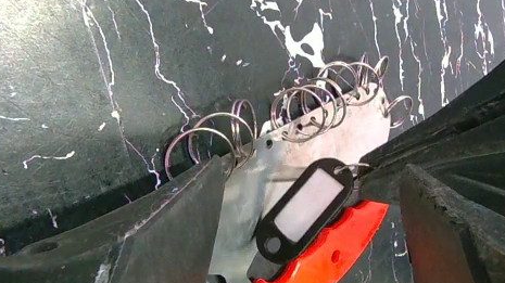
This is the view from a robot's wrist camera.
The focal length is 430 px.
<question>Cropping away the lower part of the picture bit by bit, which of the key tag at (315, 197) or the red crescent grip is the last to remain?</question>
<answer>the key tag</answer>
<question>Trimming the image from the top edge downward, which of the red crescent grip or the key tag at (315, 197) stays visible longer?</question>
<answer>the red crescent grip</answer>
